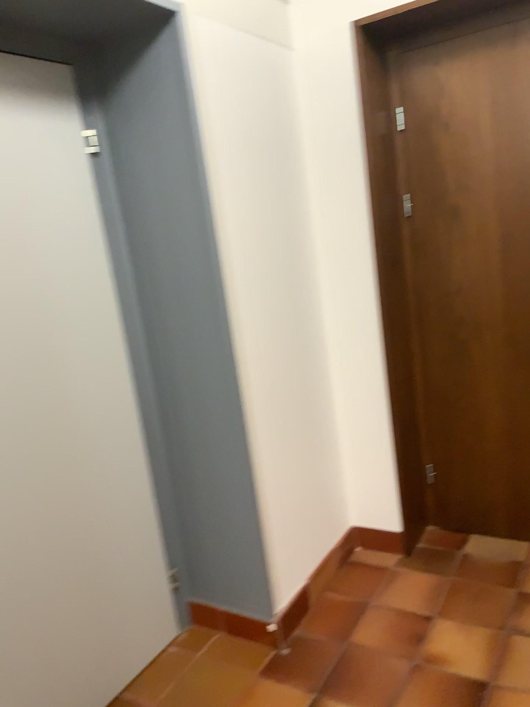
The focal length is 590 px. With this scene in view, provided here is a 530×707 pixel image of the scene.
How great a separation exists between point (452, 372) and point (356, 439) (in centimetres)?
52

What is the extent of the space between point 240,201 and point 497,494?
1718mm

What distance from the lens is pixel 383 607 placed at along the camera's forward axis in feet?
7.49

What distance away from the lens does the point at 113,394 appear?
6.63ft

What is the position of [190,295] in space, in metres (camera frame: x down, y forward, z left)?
(-0.17, 2.02, 0.25)

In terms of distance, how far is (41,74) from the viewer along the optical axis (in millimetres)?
1774

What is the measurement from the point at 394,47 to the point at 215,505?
198cm

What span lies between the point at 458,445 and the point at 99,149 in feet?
6.37

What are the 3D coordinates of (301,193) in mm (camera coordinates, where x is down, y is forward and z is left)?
(-607, 2348, -148)

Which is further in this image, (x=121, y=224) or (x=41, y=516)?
(x=121, y=224)

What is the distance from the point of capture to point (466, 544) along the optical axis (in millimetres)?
2613

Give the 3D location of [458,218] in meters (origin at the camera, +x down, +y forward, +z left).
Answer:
(-0.53, 2.43, -0.80)

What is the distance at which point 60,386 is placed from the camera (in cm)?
183

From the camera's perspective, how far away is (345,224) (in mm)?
2430

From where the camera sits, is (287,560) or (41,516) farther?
(287,560)

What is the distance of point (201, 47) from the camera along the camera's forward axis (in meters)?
1.83

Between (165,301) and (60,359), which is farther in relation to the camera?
(165,301)

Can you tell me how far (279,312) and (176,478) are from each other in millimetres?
746

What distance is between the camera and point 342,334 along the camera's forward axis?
2561mm

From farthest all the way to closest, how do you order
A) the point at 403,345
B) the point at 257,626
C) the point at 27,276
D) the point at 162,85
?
1. the point at 403,345
2. the point at 257,626
3. the point at 162,85
4. the point at 27,276

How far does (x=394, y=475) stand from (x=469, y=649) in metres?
0.76

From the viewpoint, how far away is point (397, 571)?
98.1 inches

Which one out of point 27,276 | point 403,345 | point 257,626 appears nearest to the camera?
point 27,276
